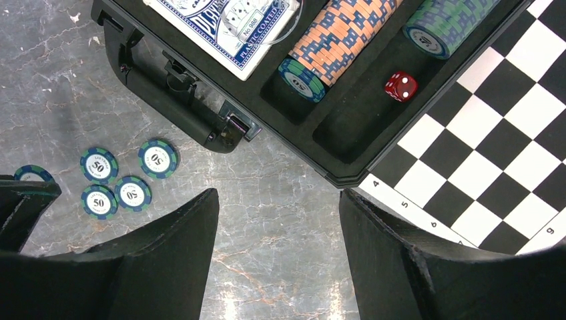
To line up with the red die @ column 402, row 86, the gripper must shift right.
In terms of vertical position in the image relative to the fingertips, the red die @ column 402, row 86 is further up.
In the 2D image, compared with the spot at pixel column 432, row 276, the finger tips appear higher.
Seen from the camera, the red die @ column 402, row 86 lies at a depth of 21.8 cm.
